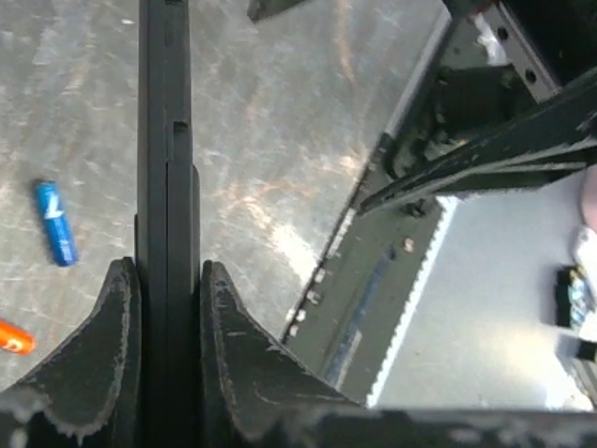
In this image, the depth of point x=272, y=283 is roughly 16.9 inches.
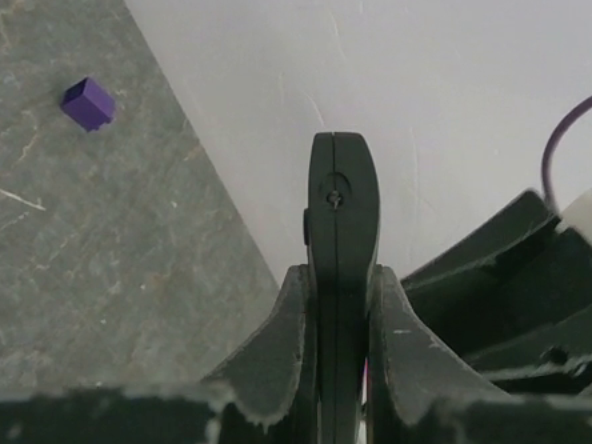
In this image, the depth of point x=276, y=156 is roughly 33.6 inches.
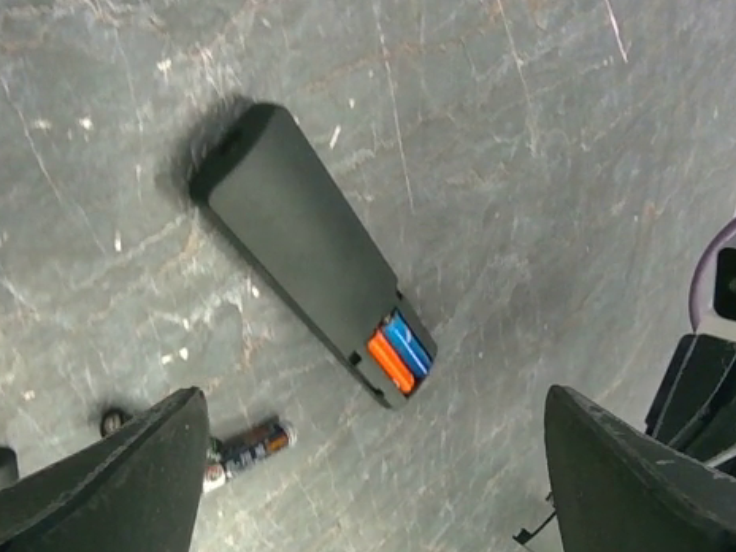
In this image, the depth of point x=605, y=357 is roughly 20.2 inches.
